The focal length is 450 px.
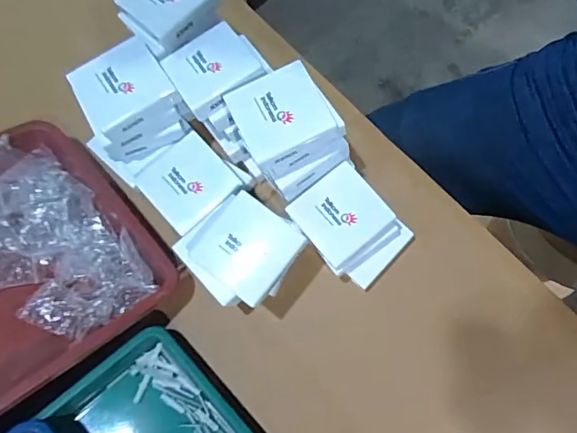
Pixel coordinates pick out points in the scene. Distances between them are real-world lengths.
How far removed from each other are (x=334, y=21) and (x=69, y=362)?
131.7cm

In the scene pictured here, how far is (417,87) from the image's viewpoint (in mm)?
1369

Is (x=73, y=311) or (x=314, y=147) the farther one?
(x=73, y=311)

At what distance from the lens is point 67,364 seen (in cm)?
45.2

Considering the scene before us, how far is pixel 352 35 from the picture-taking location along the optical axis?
4.734 ft

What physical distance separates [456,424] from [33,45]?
86.0cm

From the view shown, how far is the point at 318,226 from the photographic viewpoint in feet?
1.541

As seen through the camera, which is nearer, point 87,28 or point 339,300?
point 339,300

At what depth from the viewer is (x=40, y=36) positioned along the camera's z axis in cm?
80.3

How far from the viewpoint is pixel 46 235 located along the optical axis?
528mm

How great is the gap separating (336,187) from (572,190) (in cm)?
25.5

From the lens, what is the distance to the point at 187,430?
487 mm

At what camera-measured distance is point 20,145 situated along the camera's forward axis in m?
0.548

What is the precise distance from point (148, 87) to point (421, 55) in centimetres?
115.0

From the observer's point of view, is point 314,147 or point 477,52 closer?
point 314,147

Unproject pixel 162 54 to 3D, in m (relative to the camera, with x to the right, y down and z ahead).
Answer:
(-0.135, -0.178, 0.517)

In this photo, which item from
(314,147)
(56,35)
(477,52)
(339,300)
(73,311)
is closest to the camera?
(314,147)

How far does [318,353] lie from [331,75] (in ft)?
3.286

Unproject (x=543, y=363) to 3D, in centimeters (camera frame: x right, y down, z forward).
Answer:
(31.5, 18.1, 51.4)

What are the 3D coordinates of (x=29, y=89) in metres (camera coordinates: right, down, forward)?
(-0.435, -0.215, 0.836)

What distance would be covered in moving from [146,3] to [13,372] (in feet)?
1.311

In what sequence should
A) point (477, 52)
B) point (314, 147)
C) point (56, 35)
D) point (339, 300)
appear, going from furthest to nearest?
point (477, 52) → point (56, 35) → point (339, 300) → point (314, 147)

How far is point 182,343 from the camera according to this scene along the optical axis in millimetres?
511
